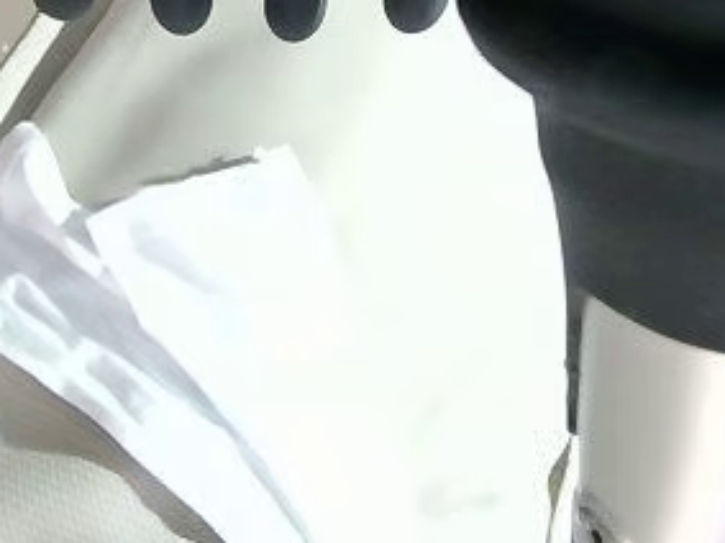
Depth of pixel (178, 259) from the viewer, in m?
The camera is 0.352m from pixel (178, 259).

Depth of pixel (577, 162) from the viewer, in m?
The camera is 0.064m from pixel (577, 162).

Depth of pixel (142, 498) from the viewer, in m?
The camera is 0.328m from pixel (142, 498).

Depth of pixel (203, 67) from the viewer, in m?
The camera is 0.401m from pixel (203, 67).

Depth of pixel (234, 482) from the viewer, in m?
The camera is 0.343m from pixel (234, 482).

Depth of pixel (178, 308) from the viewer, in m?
The camera is 0.346m from pixel (178, 308).

